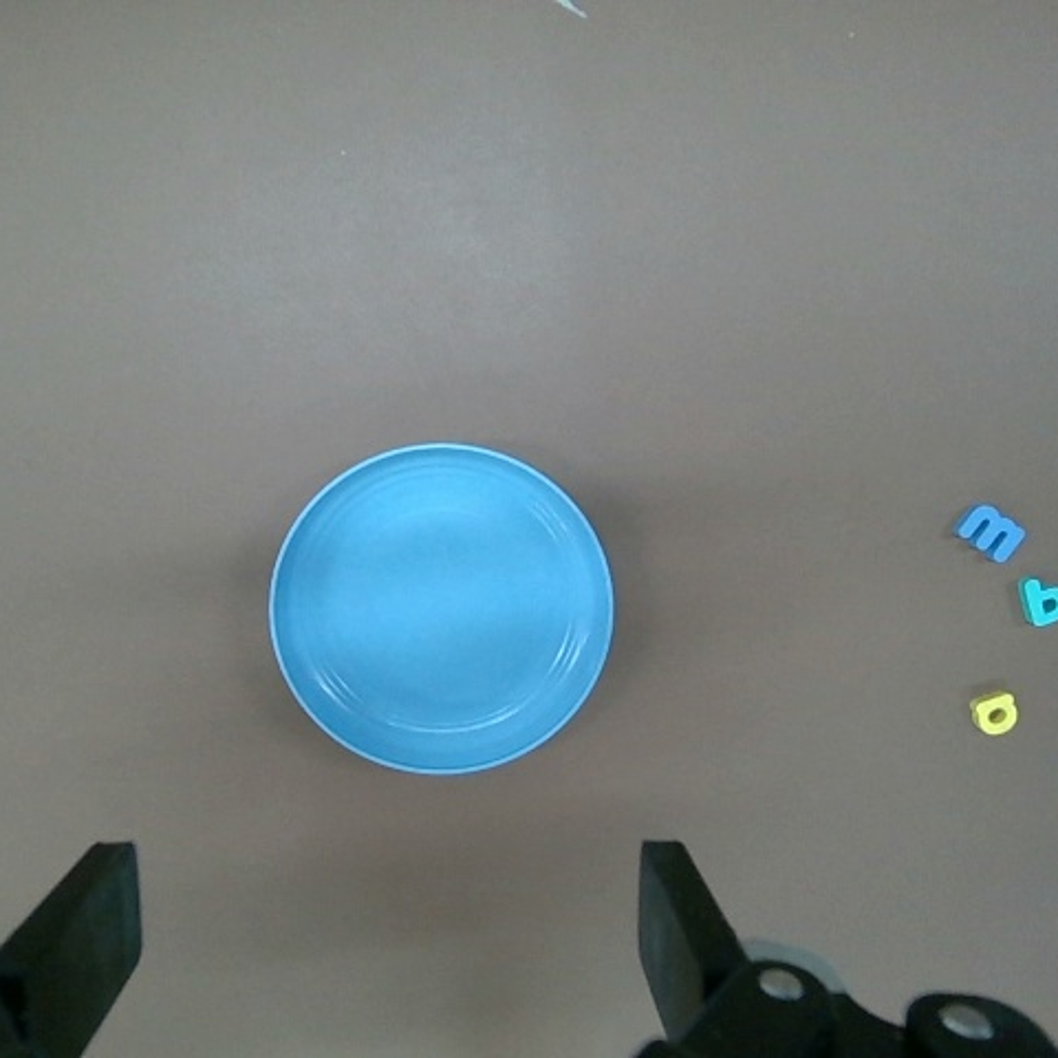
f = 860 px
Quick check: the blue plate wider than 30 cm? no
